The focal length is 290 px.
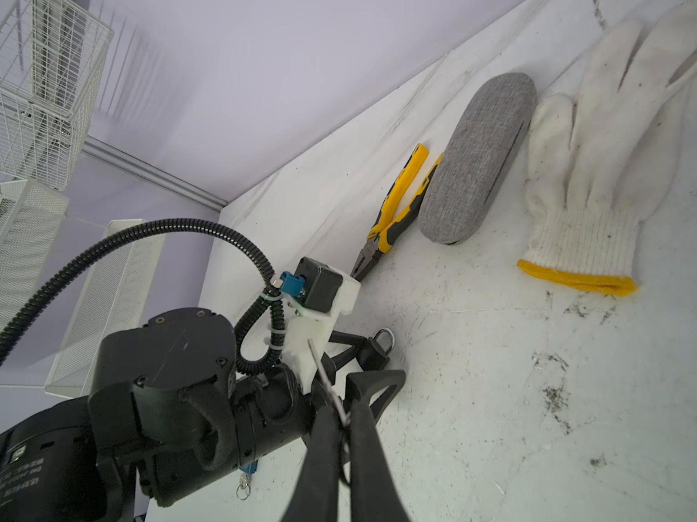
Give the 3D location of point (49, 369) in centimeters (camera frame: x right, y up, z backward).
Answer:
(-59.1, -19.9, -56.8)

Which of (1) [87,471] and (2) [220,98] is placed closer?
(1) [87,471]

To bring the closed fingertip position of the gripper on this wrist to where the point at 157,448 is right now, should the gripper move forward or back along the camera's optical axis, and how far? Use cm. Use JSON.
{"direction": "forward", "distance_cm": 7.0}

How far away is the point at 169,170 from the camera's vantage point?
0.752 metres

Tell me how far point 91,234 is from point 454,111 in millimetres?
768

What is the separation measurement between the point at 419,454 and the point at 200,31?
0.566 meters

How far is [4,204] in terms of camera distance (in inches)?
21.34

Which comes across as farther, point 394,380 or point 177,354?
point 394,380

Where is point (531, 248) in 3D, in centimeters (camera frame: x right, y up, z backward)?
(14.7, 1.0, -24.1)

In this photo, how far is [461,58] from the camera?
1.176 ft

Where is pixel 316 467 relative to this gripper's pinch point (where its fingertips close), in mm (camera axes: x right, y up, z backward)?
(-4, 3, 27)

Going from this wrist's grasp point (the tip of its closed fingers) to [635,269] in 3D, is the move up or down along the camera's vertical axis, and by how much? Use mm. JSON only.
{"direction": "up", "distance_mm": 43}

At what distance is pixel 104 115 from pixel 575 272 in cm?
82.1

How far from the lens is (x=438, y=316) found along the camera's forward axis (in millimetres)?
288

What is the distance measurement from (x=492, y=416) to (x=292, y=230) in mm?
398

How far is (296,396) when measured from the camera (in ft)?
0.750

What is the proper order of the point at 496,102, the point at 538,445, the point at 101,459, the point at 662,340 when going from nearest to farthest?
1. the point at 101,459
2. the point at 662,340
3. the point at 538,445
4. the point at 496,102

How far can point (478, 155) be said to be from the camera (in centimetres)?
26.3

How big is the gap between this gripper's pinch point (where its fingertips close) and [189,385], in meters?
0.094

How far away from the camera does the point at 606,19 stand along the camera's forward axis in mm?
255

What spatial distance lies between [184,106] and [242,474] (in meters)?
0.600

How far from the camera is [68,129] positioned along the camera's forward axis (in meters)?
0.570

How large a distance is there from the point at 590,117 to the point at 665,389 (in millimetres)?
184

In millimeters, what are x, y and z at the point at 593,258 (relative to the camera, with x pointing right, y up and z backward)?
(173, 2, -212)

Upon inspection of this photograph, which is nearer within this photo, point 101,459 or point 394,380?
point 101,459

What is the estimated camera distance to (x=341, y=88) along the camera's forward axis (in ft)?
1.557

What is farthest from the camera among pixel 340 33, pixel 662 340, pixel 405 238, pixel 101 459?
pixel 340 33
